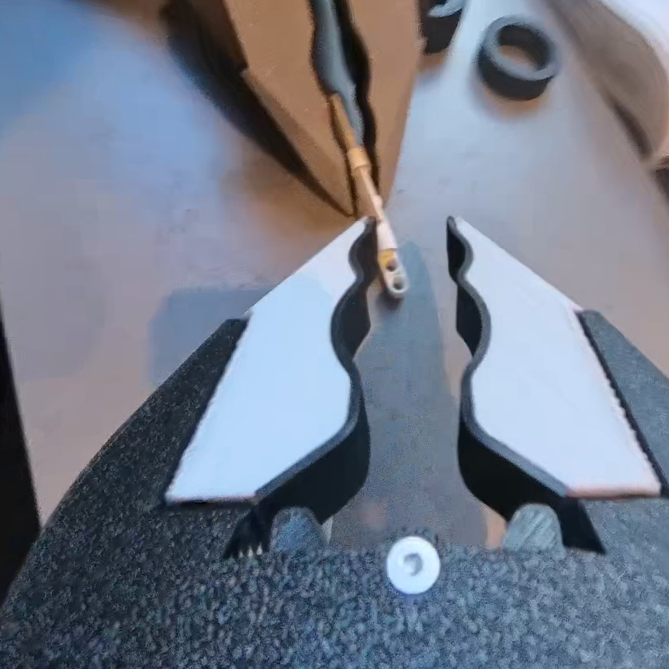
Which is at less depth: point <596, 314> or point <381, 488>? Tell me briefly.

Point <596, 314> is closer to the camera.

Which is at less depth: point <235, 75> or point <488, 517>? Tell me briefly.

Point <488, 517> is closer to the camera.

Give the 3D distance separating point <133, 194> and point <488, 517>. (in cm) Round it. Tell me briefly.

Roughly 18 cm in a straight line.

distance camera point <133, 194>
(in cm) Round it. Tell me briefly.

It's roughly 18 cm from the lens.

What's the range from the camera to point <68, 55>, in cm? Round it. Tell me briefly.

Estimated at 20 cm.

